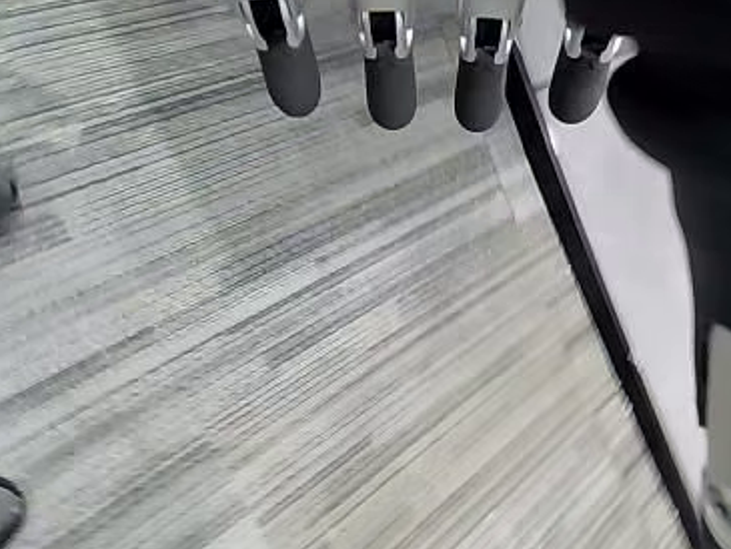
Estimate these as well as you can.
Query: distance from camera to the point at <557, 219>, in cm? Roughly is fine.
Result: 86 centimeters
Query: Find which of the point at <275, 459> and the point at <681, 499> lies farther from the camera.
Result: the point at <681, 499>
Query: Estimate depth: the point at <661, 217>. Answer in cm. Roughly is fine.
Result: 72 centimeters
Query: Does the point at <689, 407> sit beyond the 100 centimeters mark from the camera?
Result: nope
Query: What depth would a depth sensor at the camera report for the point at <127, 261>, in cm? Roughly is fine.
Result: 61 centimeters
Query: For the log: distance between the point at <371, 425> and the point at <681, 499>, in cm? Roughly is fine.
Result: 55 centimeters
